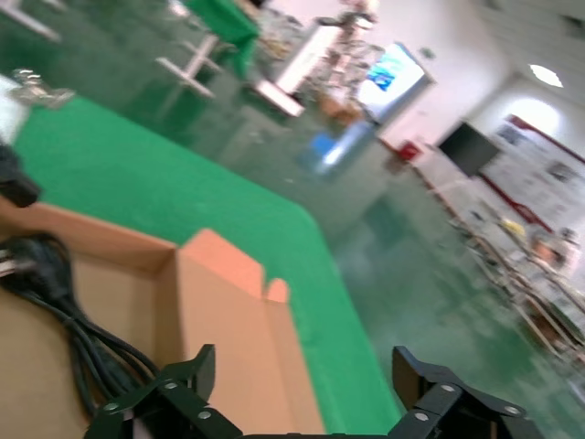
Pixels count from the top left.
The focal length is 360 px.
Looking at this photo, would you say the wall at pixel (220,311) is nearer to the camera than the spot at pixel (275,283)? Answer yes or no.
yes
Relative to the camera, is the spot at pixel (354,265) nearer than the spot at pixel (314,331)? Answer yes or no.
no
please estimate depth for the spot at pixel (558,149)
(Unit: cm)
From the lens, the spot at pixel (558,149) is about 544 cm away.
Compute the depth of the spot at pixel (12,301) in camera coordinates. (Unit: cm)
The depth at the spot at pixel (12,301) is 31 cm.
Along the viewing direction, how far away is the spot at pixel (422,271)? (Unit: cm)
The depth at the spot at pixel (422,271) is 357 cm.
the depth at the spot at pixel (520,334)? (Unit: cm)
The depth of the spot at pixel (520,334) is 389 cm.
